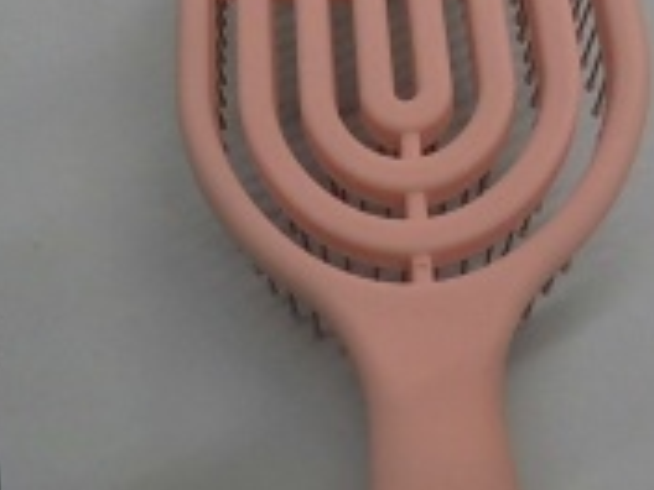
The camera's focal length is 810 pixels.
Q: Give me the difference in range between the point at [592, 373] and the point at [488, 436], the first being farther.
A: 0.030m
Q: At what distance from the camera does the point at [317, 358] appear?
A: 0.143m
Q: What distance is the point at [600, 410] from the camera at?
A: 0.140m
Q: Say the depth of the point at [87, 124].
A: 0.164m
